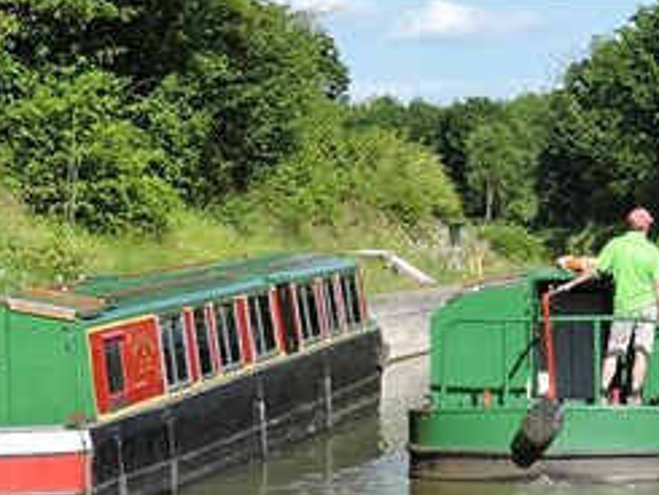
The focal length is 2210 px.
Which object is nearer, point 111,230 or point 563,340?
point 563,340

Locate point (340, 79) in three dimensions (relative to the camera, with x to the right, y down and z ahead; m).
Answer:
(0.38, -5.99, 78.88)

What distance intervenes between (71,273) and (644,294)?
12024 millimetres

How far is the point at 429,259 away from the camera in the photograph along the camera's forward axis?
4866 cm

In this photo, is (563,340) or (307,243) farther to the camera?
(307,243)

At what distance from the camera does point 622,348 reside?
19305 millimetres

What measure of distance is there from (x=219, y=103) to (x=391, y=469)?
2325 centimetres

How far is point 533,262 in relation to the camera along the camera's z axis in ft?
203

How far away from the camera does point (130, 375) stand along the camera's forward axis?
1946cm

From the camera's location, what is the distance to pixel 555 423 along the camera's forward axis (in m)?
18.5

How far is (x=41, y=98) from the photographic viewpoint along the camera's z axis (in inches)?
1403

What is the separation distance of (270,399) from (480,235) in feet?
145

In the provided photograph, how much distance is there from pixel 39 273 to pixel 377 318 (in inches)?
278

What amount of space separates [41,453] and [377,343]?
1174 centimetres

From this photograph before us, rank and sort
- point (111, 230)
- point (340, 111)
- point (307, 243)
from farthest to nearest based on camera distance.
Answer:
point (340, 111) > point (307, 243) > point (111, 230)

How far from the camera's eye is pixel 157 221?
36815 millimetres

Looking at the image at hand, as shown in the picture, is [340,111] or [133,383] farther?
[340,111]

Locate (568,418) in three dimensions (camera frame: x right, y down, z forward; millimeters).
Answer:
(2027, 1452, 18688)

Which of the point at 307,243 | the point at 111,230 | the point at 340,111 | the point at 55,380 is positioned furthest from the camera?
the point at 340,111

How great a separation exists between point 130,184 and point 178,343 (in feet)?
49.3

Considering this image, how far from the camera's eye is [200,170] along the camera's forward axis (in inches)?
1726

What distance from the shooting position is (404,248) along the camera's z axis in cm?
4917

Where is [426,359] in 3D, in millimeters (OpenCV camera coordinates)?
(1589, 1833, 36328)
